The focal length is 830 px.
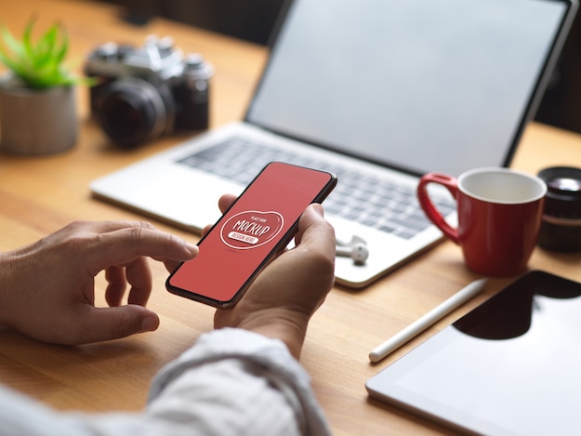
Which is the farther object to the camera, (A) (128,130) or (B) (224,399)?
(A) (128,130)

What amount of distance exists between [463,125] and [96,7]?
100 cm

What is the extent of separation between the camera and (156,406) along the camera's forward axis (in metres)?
0.54

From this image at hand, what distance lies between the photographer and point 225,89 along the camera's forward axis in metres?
1.37

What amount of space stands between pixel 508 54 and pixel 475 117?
9cm

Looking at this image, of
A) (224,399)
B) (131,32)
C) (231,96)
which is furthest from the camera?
(131,32)

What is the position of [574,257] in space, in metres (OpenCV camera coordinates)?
(0.31, 0.04, 0.91)

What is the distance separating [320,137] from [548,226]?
1.14 ft

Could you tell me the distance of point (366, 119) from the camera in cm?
110

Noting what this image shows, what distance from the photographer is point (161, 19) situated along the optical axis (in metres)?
1.66

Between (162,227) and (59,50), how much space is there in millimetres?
333

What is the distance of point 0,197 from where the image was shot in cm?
101

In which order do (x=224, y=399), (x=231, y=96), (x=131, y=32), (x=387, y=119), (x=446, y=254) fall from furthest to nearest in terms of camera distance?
1. (x=131, y=32)
2. (x=231, y=96)
3. (x=387, y=119)
4. (x=446, y=254)
5. (x=224, y=399)

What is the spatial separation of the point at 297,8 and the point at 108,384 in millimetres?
695

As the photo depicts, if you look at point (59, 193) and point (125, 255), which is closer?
point (125, 255)

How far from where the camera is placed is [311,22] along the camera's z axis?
1.18 metres

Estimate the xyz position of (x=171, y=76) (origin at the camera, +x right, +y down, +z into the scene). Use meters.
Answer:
(-0.17, -0.20, 1.17)

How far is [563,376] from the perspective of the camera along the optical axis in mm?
686

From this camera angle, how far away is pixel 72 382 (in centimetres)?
68

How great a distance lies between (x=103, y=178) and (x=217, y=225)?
32 cm

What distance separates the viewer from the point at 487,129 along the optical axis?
1.02 metres

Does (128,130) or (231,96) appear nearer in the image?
(128,130)

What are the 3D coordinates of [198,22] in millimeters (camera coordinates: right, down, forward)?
(-179, -380, 1614)
